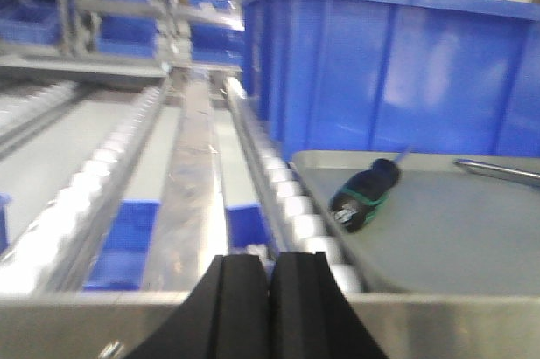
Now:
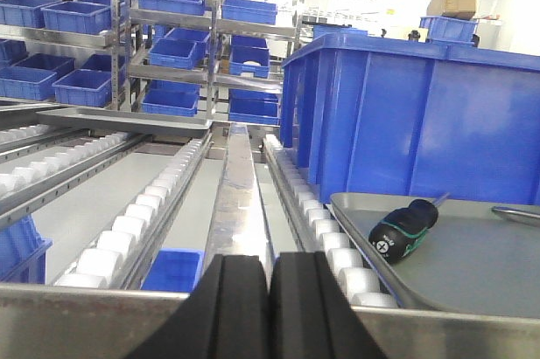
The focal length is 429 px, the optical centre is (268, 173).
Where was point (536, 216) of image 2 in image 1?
[496, 166]
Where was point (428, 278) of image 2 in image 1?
[388, 244]
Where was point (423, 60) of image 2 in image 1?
[386, 6]
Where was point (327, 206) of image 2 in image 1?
[290, 165]
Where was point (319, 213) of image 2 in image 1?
[281, 174]
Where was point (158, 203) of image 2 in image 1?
[109, 171]
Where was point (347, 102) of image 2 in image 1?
[307, 53]
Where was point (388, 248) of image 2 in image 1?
[349, 217]
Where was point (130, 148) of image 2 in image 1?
[82, 99]
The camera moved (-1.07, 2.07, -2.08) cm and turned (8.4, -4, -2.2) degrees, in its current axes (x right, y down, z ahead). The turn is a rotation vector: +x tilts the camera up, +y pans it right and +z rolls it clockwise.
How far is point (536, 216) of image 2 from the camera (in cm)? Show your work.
Match in image 1: (496, 166)
Lens distortion: small
Corrected for the turn = (496, 166) rotated by (-8.4, 4, 2.2) degrees = (537, 240)
Shift in y = 240 - 216 = 24 px
Pixels from centre = 240 - 173 = 67 px
Depth = (focal length * move down - pixels from centre * move ahead) / shift = (429 * 2.07 - 67 * (-2.08)) / 24 = (888.03 - (-139.36)) / 24 = 1027.39 / 24 = 42.8 cm
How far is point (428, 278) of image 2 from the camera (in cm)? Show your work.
Match in image 1: (388, 244)
Lens distortion: small
Corrected for the turn = (388, 244) rotated by (-8.4, 4, 2.2) degrees = (422, 319)
Shift in y = 319 - 278 = 41 px
Pixels from centre = 319 - 173 = 146 px
Depth = (focal length * move down - pixels from centre * move ahead) / shift = (429 * 2.07 - 146 * (-2.08)) / 41 = (888.03 - (-303.68)) / 41 = 1191.71 / 41 = 29.1 cm
